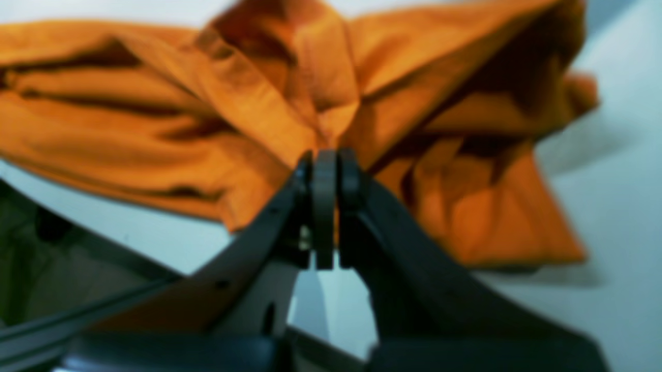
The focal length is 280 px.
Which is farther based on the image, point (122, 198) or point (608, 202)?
point (122, 198)

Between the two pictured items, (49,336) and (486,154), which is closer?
(486,154)

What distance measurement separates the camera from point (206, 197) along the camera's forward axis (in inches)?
7.51

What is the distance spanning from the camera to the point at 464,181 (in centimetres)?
15.7

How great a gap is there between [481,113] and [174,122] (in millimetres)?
194

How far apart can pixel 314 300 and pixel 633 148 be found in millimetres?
200

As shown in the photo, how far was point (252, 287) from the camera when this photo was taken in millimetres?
58

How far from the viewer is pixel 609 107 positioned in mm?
153

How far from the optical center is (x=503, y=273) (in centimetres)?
15.9

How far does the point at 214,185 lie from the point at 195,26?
0.124 metres

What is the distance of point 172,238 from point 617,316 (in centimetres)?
27.5

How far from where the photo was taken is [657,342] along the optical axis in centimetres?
14.3

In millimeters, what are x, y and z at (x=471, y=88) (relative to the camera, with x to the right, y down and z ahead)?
(75, -52, 151)

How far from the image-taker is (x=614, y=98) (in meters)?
0.152

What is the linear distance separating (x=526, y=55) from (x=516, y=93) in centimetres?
1.9

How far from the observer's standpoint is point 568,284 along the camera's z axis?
6.03 inches

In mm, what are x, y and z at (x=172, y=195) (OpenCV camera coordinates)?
(-114, 6, 202)

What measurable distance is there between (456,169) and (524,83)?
0.190ft

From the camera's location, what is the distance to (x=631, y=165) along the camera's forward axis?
0.149 metres

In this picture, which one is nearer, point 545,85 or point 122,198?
point 545,85

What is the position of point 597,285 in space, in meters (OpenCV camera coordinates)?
(0.143, 0.054, 0.150)
